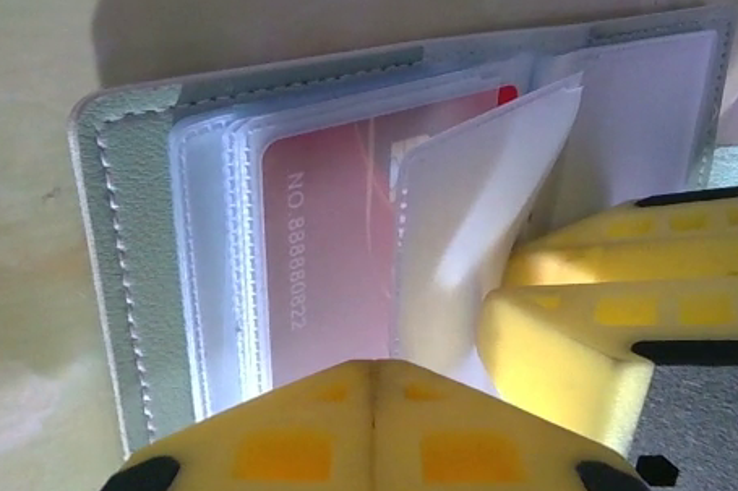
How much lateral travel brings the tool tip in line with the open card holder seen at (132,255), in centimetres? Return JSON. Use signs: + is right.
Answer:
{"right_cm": -3.3}
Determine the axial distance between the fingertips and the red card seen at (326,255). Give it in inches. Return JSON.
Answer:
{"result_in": 0.5}
